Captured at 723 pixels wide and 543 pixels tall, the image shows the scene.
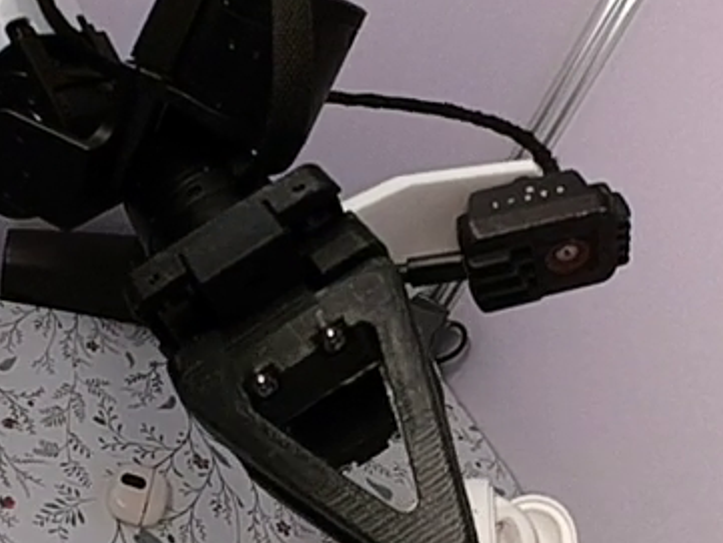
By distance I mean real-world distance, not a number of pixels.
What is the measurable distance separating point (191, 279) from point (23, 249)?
525 mm

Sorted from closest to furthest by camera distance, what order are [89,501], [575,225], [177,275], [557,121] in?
1. [177,275]
2. [575,225]
3. [89,501]
4. [557,121]

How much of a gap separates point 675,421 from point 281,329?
570 millimetres

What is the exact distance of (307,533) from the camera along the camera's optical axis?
537 millimetres

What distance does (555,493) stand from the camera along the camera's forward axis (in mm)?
716

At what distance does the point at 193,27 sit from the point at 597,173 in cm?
64.2

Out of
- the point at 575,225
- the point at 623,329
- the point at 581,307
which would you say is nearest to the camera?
the point at 575,225

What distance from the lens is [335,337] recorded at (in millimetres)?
170

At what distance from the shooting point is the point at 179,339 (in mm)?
180

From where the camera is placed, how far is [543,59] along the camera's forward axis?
2.604 ft

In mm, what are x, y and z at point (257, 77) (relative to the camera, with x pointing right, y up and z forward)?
(-34, 65, 220)

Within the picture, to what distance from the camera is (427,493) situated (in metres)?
0.147

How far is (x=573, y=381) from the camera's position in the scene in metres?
0.733

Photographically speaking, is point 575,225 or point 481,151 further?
point 481,151

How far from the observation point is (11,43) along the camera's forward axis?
22.0 cm

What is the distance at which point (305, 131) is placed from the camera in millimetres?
239

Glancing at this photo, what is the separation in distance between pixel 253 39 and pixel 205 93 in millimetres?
25

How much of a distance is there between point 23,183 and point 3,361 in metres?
0.368

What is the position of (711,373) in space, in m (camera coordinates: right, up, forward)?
(0.339, -0.091, 0.596)

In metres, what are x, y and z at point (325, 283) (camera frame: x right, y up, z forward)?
(-0.009, -0.003, 0.178)

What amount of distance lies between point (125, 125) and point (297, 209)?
100 millimetres

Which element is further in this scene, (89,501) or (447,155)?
(447,155)

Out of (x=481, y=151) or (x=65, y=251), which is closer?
(x=65, y=251)
